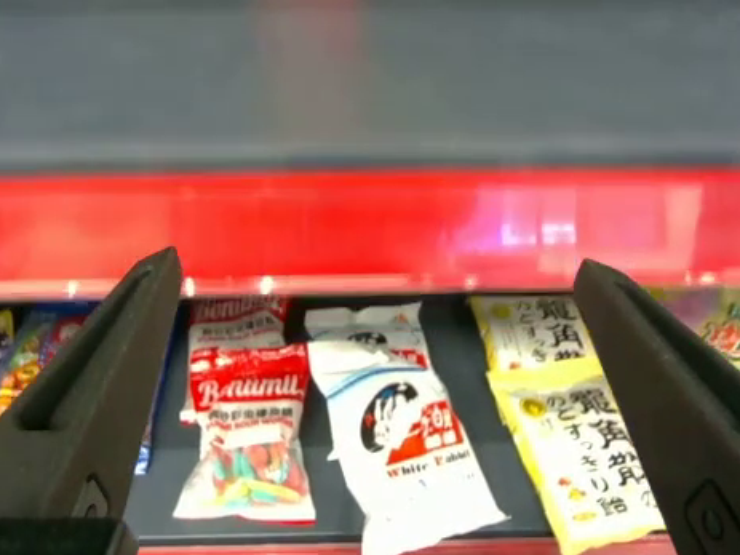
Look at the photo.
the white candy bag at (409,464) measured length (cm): 18.9
